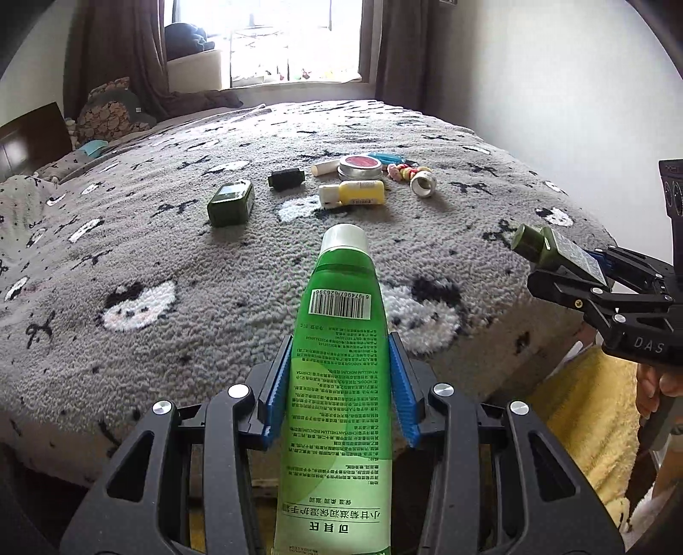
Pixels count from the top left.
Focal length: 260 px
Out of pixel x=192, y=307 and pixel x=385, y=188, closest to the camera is pixel x=192, y=307.
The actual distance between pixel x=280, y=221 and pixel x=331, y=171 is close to 15.9 centimeters.
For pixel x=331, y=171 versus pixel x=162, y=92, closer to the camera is pixel x=331, y=171.
